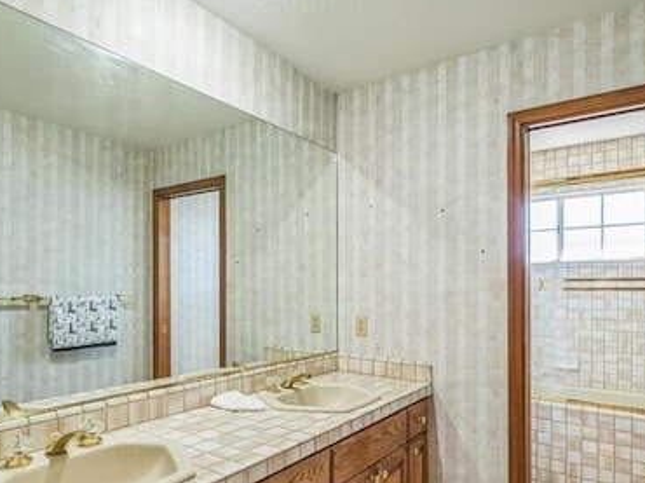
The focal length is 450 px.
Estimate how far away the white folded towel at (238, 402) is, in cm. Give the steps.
Endpoints: (209, 404), (266, 404)
Real size ≈ 22.7 cm
Apparent size = 266 − 209 = 57 px
Depth = focal length × real size ÷ apparent size = 450 × 22.7 ÷ 57 = 179.2 cm
